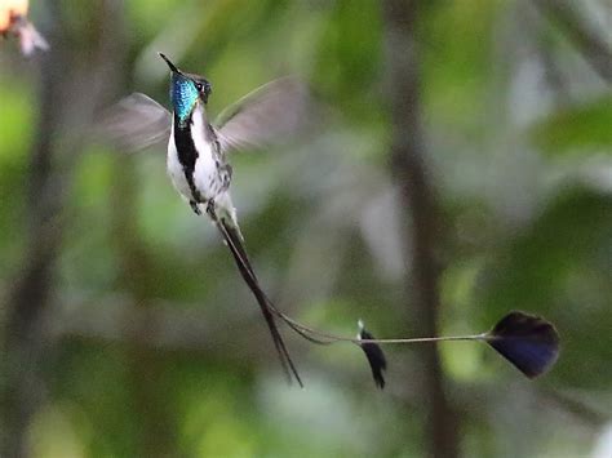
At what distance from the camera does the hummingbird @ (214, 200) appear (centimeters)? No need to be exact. 54 cm
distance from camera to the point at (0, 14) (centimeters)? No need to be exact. 61 cm
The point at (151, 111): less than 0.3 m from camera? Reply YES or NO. NO
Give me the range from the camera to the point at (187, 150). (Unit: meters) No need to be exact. 0.52 m
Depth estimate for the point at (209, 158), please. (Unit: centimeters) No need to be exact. 53 cm
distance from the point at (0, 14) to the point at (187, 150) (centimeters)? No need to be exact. 13 cm
